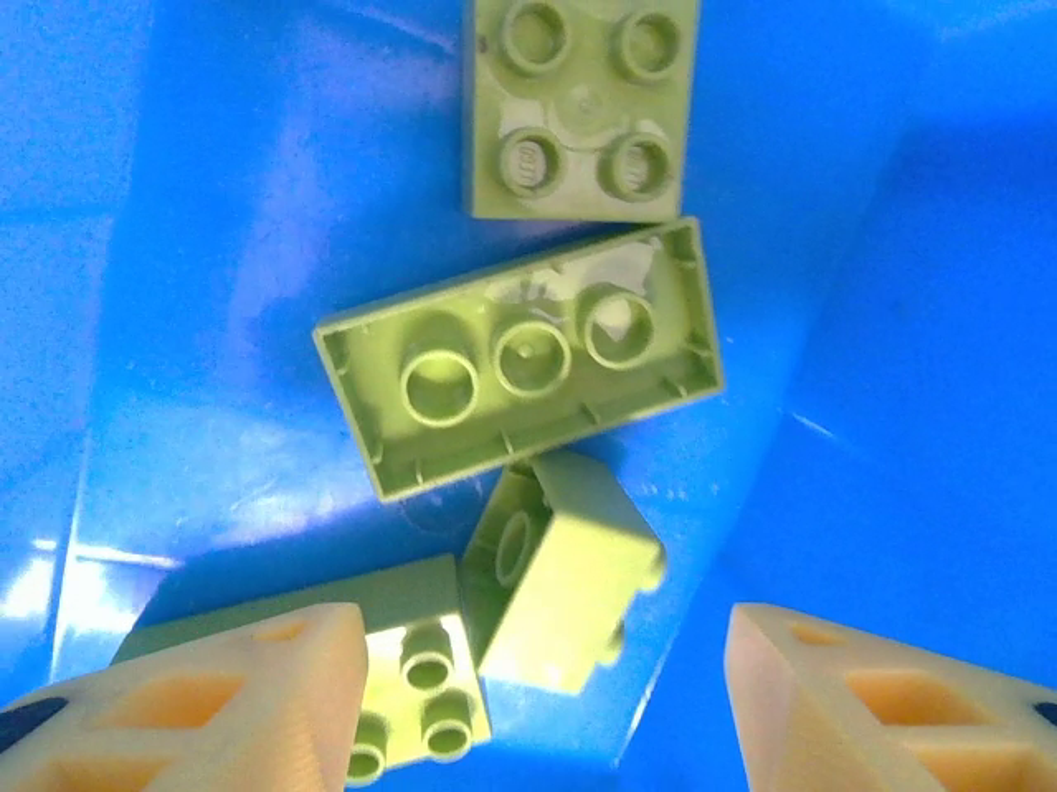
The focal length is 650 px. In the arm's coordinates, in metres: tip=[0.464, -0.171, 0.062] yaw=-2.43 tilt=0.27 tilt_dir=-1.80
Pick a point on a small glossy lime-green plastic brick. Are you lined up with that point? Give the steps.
Small glossy lime-green plastic brick: pixel (564, 551)
Where the gripper would land: (532, 602)
Error right in the picture ≈ 0.006 m
Error up in the picture ≈ 0.008 m
Picture right, in the arm's axes = (cos(yaw), sin(yaw)) = (cos(-2.43), sin(-2.43)) = (-0.757, -0.653)
Picture up, in the arm's axes = (-sin(yaw), cos(yaw)) = (0.653, -0.757)
Move = error right × picture right + error up × picture up = 0.006 × (-0.757, -0.653) + 0.008 × (0.653, -0.757) = (0.001, -0.010) m
Target = tip + move = (0.464, -0.171) + (0.001, -0.010) = (0.465, -0.181) m
Distance to move = √(0.001² + (-0.010)²) = 0.010 m
Lined up (within 0.02 m)? 0.010 < 0.02, so yes
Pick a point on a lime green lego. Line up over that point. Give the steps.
Lime green lego: pixel (471, 375)
Where the gripper would land: (532, 602)
Error right in the picture ≈ -0.007 m
Error up in the picture ≈ 0.034 m
Picture right, in the arm's axes = (cos(yaw), sin(yaw)) = (cos(-2.43), sin(-2.43)) = (-0.757, -0.653)
Picture up, in the arm's axes = (-sin(yaw), cos(yaw)) = (0.653, -0.757)
Move = error right × picture right + error up × picture up = -0.007 × (-0.757, -0.653) + 0.034 × (0.653, -0.757) = (0.028, -0.021) m
Target = tip + move = (0.464, -0.171) + (0.028, -0.021) = (0.492, -0.192) m
Distance to move = √(0.028² + (-0.021)²) = 0.035 m
Already lined up (within 0.02 m)? 0.035 ≥ 0.02, so no
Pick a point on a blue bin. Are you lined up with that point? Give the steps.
Blue bin: pixel (228, 172)
Where the gripper would land: (532, 602)
Error right in the picture ≈ -0.042 m
Error up in the picture ≈ 0.066 m
Picture right, in the arm's axes = (cos(yaw), sin(yaw)) = (cos(-2.43), sin(-2.43)) = (-0.757, -0.653)
Picture up, in the arm's axes = (-sin(yaw), cos(yaw)) = (0.653, -0.757)
Move = error right × picture right + error up × picture up = -0.042 × (-0.757, -0.653) + 0.066 × (0.653, -0.757) = (0.075, -0.023) m
Target = tip + move = (0.464, -0.171) + (0.075, -0.023) = (0.539, -0.194) m
Distance to move = √(0.075² + (-0.023)²) = 0.078 m
Lined up (within 0.02 m)? 0.078 ≥ 0.02, so no
